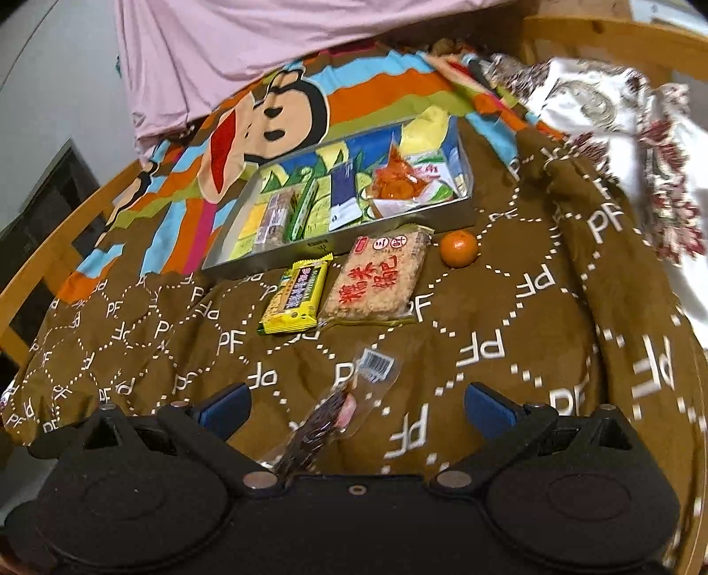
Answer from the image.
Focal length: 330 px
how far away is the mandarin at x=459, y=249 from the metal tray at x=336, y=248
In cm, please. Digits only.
14.1

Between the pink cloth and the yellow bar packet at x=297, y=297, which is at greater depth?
pink cloth

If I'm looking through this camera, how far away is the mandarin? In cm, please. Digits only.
26.4

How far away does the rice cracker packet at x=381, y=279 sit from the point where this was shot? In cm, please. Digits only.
27.3

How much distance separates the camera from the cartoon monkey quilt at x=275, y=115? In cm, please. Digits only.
60.0

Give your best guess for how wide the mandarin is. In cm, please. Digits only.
3.4

